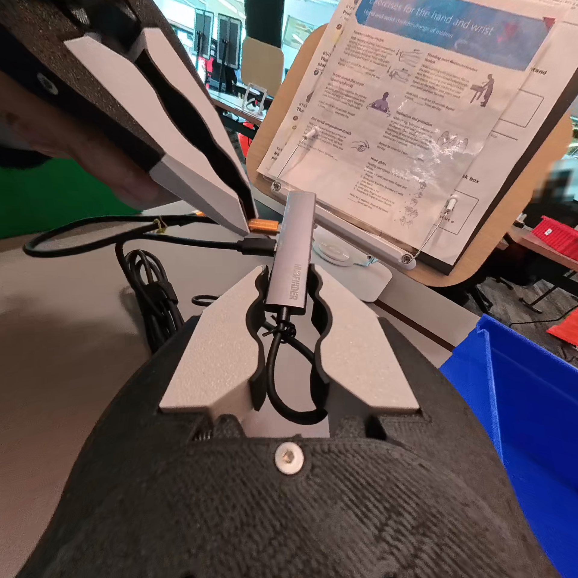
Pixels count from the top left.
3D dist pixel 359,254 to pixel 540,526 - 40.3 centimetres.
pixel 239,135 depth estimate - 318.0 centimetres.
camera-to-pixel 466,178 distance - 28.5 centimetres.
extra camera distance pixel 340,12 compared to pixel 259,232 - 15.2 centimetres.
